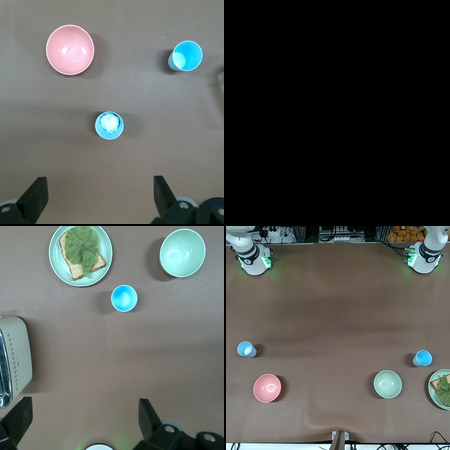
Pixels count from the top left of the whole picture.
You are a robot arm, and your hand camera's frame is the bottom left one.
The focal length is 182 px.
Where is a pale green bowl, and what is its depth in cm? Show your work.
Location: (181, 252)
Edge pixels: (159, 252), (205, 252)
Size in pixels = 205 - 159 = 46 px
Physical size ≈ 13.4 cm
Depth = focal length · physical size / size in pixels = 182 · 13.4 / 46 = 53.0 cm
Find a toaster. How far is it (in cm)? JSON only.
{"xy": [17, 356], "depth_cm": 52.5}
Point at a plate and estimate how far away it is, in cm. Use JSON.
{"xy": [54, 263], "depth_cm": 57.3}
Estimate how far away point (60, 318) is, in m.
0.627
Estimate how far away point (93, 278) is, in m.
0.591
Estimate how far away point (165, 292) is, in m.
0.610
